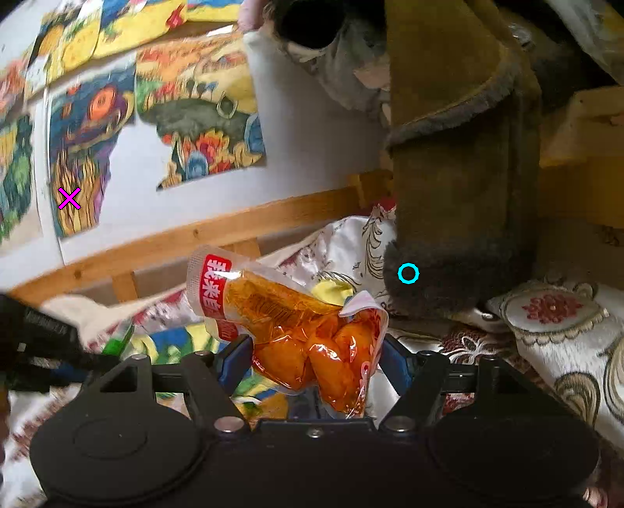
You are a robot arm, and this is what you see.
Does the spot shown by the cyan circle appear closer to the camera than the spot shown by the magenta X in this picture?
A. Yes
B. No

A. Yes

